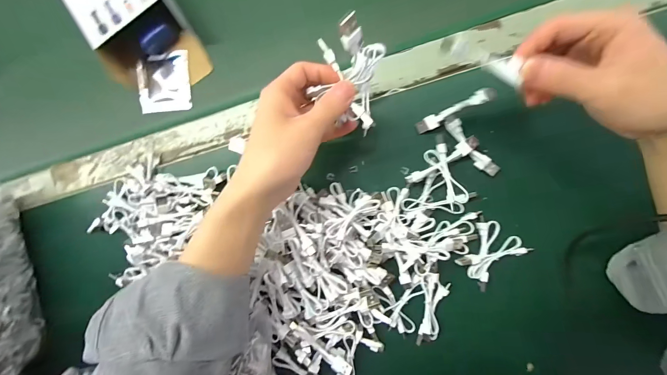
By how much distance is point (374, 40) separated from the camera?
628 mm

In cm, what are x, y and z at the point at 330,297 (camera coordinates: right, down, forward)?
(-0.2, 11.4, 31.2)

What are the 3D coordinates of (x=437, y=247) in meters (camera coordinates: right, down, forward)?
(0.107, 0.062, 0.310)

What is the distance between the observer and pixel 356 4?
0.605 m

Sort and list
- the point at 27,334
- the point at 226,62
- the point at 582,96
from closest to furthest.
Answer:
the point at 582,96
the point at 27,334
the point at 226,62

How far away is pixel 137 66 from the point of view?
1.243ft

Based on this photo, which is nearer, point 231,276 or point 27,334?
point 231,276

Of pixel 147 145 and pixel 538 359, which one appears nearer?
pixel 538 359

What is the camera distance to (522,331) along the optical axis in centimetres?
33.4

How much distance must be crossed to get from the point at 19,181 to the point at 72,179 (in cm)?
7.7

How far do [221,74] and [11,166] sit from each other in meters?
0.343

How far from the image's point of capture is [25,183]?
1.329 feet

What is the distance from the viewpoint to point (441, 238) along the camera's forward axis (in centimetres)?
31.7

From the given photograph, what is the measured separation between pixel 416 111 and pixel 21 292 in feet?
1.746

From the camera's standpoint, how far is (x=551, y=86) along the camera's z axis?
0.710ft

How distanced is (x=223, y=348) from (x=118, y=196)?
234 millimetres

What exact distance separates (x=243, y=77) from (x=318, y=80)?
0.395 m

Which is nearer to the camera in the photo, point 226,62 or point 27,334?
point 27,334

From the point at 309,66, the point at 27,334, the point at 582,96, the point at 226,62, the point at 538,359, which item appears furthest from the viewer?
the point at 226,62

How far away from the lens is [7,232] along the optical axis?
1.207 ft

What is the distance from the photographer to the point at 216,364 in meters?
0.249

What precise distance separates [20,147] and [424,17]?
2.327 ft

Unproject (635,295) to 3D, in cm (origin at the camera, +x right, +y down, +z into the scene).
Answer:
(27.8, 9.9, 27.4)
